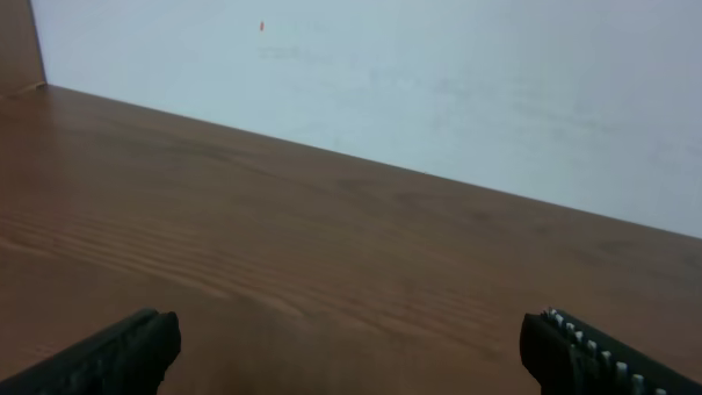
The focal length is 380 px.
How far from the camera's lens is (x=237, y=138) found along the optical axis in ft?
1.95

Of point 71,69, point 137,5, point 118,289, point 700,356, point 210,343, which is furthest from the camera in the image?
point 71,69

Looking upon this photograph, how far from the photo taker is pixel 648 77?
0.53 m

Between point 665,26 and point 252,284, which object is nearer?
point 252,284

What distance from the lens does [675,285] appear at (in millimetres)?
495

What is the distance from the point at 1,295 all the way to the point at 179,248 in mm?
129

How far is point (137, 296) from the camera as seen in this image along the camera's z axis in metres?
0.31

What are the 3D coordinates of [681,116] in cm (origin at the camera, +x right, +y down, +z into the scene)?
(49.1, -12.0, 55.0)

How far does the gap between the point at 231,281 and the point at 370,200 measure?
0.771ft

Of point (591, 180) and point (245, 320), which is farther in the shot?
point (591, 180)

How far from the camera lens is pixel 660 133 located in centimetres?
56.4

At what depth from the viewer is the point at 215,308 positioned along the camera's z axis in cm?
31.3

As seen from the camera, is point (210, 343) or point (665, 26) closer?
point (210, 343)

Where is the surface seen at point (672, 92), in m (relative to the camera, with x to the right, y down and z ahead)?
(0.464, -0.152, 0.535)

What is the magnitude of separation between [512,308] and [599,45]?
1.284 feet

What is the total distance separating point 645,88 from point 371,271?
19.24 inches

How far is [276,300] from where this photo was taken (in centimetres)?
33.4

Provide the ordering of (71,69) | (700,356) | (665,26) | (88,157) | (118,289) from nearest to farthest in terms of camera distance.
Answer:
1. (118,289)
2. (700,356)
3. (88,157)
4. (665,26)
5. (71,69)

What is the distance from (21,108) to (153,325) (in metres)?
0.64

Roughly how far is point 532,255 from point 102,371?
0.50 m

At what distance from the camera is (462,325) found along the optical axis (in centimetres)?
35.4

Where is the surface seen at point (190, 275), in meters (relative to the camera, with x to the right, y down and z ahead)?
(-0.143, 0.070, 0.337)

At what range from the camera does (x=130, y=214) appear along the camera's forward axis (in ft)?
1.28
